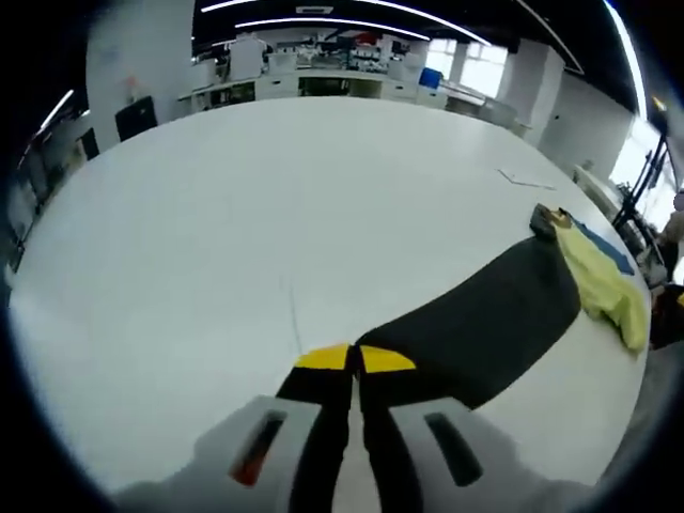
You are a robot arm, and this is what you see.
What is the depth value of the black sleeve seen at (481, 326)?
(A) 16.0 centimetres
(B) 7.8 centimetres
(A) 16.0 centimetres
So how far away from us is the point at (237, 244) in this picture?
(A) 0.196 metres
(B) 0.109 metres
(A) 0.196 metres
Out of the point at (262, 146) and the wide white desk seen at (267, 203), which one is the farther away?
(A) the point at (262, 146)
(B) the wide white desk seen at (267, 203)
(A) the point at (262, 146)
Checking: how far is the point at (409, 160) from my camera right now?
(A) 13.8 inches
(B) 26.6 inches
(A) 13.8 inches
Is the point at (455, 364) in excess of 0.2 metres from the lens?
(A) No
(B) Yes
(A) No
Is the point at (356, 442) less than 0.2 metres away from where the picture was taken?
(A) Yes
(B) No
(A) Yes
